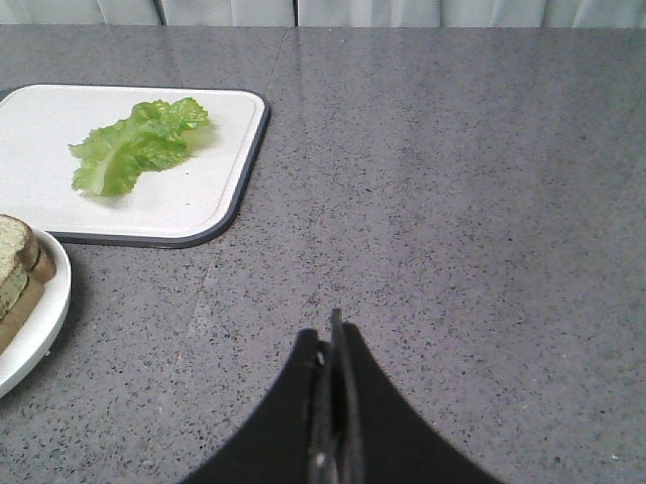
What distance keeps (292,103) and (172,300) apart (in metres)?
0.286

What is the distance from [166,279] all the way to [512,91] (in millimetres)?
426

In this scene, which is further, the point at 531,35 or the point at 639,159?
the point at 531,35

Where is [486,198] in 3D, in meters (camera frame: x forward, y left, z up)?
(0.434, -0.144, 0.028)

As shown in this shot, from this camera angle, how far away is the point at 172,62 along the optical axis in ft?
2.102

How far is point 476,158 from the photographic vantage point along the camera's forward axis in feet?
1.555

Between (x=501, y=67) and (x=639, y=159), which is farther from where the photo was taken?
(x=501, y=67)

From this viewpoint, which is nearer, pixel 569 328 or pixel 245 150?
pixel 569 328

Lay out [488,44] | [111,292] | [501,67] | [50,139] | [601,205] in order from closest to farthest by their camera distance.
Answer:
1. [111,292]
2. [601,205]
3. [50,139]
4. [501,67]
5. [488,44]

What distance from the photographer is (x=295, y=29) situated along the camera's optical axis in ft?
2.300

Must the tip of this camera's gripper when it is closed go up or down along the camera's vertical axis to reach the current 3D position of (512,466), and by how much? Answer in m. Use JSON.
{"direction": "down", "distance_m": 0.098}

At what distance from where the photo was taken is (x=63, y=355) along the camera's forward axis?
335 mm

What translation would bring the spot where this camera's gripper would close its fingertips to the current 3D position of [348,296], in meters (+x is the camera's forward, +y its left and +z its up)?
(0.246, -0.018, -0.017)

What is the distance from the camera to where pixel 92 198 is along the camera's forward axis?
44.1 cm

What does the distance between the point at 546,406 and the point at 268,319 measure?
184 millimetres

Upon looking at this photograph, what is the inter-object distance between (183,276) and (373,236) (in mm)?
154

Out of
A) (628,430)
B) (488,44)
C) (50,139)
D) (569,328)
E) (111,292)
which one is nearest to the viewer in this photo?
(628,430)

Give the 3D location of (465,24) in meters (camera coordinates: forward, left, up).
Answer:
(0.686, -0.200, 0.282)

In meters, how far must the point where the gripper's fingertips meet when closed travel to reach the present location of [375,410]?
0.040

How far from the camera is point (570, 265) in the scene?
14.84 inches

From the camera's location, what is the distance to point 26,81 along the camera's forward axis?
0.613 m

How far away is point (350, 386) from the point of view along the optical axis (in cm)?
8.5

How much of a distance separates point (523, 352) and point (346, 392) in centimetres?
27.8

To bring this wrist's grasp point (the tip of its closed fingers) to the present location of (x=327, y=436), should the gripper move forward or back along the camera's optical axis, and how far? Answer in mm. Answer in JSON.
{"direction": "back", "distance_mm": 27}

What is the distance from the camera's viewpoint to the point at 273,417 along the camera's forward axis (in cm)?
7.7

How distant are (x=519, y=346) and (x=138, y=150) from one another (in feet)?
1.200

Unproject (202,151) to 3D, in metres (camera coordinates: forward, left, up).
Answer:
(0.486, 0.115, 0.077)
